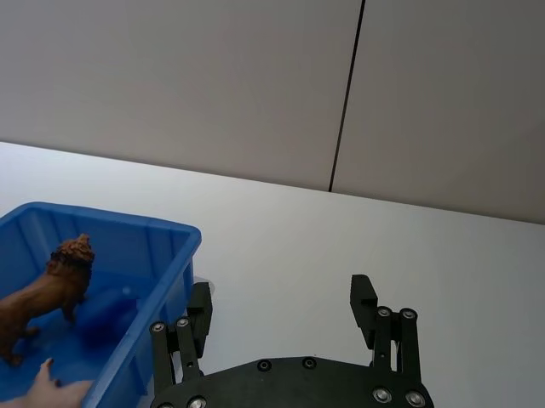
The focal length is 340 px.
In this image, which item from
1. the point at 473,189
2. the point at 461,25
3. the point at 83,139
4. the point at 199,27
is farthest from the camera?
the point at 83,139

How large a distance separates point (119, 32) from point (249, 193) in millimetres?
292

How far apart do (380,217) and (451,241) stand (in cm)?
9.5

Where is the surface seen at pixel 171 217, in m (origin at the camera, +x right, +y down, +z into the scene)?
(-0.131, 0.017, 0.441)

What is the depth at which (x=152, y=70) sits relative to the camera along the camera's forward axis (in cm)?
48.7

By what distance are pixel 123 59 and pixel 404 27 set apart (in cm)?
38.7

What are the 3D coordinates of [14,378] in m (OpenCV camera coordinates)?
(-0.191, 0.130, 0.248)

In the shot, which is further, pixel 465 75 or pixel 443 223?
pixel 443 223

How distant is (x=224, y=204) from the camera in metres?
0.472

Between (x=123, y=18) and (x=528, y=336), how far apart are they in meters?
0.606

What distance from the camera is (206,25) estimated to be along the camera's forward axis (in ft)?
1.452

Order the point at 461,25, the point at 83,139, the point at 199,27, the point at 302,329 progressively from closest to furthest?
the point at 302,329
the point at 461,25
the point at 199,27
the point at 83,139

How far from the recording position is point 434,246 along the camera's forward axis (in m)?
0.422

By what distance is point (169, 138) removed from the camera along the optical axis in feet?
1.766

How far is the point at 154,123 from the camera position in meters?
0.530

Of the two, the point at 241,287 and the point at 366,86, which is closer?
the point at 241,287

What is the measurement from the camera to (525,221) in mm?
492

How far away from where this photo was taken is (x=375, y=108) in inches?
17.90

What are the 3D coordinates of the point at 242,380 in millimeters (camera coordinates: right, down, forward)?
(-9, 58, 110)

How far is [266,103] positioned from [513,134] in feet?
1.088

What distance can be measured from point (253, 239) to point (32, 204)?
23.1 cm

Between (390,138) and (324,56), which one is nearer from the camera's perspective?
(324,56)

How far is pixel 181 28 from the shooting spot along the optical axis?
451 millimetres
